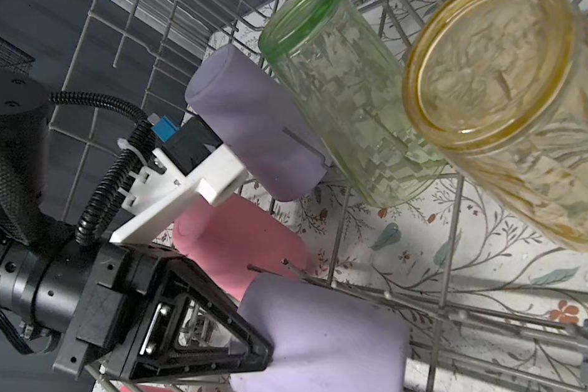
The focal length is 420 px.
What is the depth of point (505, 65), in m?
0.138
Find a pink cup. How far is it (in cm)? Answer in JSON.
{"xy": [230, 236], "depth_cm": 32.9}
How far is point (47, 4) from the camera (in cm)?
74.3
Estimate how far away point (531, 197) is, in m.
0.174
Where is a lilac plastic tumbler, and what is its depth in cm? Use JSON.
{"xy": [339, 340], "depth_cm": 25.6}
